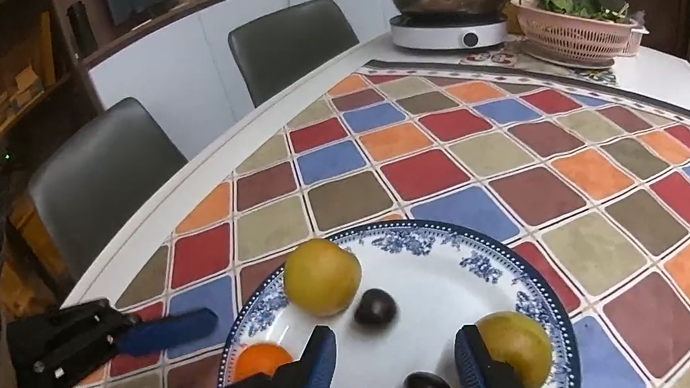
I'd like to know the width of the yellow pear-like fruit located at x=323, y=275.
About 4.8 cm across.
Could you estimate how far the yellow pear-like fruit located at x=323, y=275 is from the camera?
Around 19.5 cm.
